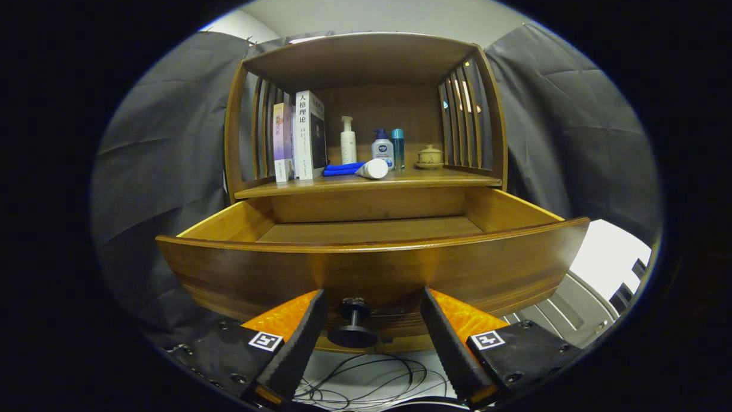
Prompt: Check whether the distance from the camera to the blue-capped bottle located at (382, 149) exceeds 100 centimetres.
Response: no

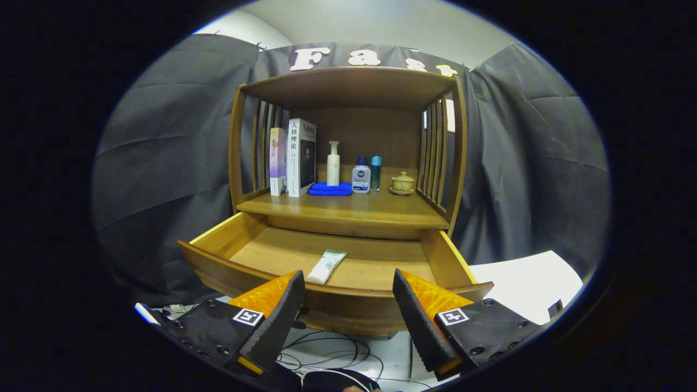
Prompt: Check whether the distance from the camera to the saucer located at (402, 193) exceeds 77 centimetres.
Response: no

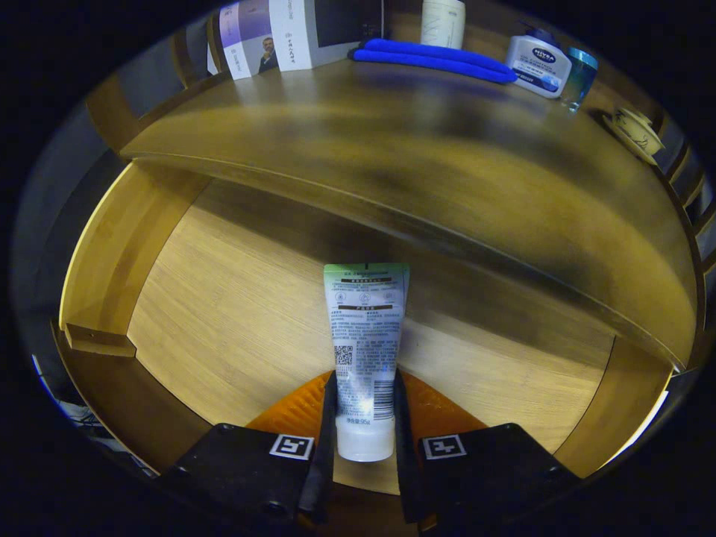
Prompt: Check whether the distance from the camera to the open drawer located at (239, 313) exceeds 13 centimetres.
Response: yes

